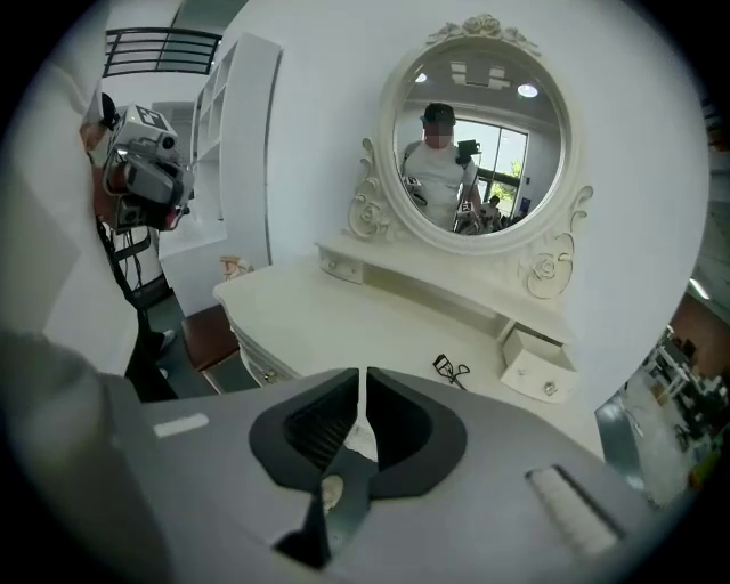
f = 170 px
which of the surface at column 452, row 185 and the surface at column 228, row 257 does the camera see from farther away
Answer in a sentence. Comparing the surface at column 228, row 257 and the surface at column 452, row 185, the more distant object is the surface at column 228, row 257.
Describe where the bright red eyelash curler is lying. It's black, lying on the dressing table.
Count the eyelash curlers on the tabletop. There is one eyelash curler on the tabletop.
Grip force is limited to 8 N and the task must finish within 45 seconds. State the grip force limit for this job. 8 N
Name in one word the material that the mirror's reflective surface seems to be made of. Glass
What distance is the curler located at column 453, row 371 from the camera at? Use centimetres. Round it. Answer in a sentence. Seen from the camera, the curler located at column 453, row 371 lies at a depth of 27 centimetres.
